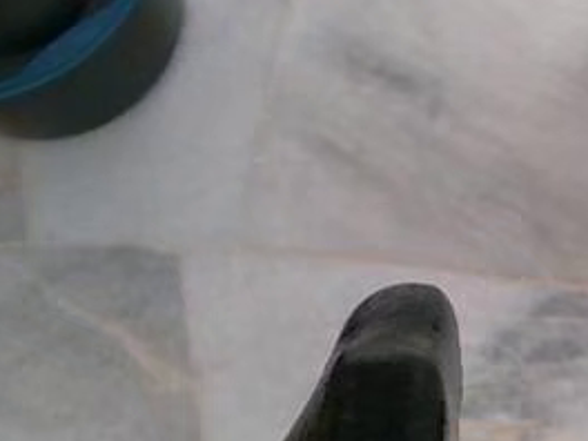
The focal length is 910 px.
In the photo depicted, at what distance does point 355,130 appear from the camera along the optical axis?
743 millimetres

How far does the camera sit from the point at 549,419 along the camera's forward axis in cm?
64.9

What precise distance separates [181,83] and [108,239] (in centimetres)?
14.3

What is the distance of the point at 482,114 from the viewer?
72.6 centimetres

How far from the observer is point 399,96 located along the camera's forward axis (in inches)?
29.28

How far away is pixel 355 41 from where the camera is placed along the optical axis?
76.4cm

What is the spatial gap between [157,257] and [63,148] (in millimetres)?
126

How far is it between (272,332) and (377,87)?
8.58 inches

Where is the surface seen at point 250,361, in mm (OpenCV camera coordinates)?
(-33, 111, 708)

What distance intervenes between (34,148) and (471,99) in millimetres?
363

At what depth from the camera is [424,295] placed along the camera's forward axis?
0.085 meters

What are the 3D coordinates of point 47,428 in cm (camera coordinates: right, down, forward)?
(-18.7, 16.2, 72.6)

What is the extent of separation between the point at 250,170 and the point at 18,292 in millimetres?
207

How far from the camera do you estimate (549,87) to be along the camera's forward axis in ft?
2.371

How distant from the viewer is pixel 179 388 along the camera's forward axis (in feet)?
2.342

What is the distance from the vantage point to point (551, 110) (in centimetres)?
71.7

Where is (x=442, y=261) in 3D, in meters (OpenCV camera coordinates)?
(0.116, 0.033, 0.700)

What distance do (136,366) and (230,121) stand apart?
21.1 cm
